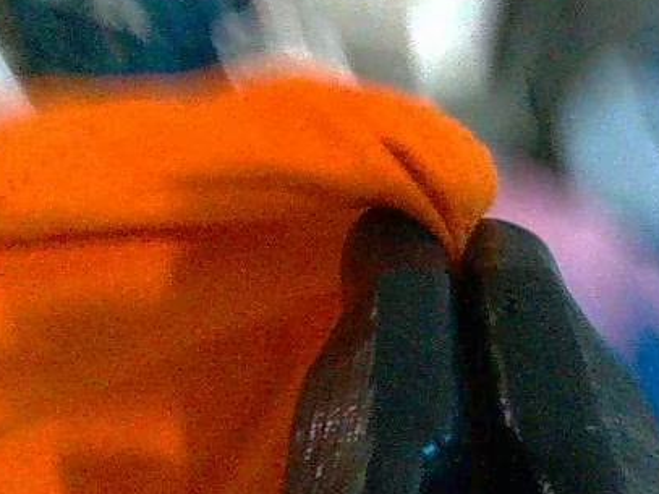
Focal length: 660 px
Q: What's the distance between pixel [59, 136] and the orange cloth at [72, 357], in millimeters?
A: ~36 millimeters
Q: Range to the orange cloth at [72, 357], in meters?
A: The camera is 0.110 meters from the orange cloth at [72, 357].
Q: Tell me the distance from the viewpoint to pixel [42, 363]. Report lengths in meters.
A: Pixel [42, 363] sits about 0.112 meters away.
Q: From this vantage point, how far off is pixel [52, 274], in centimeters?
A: Close to 10.7 centimeters.
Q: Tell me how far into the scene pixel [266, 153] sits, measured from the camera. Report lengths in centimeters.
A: The depth is 8.6 centimeters.
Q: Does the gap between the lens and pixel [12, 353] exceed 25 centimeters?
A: no
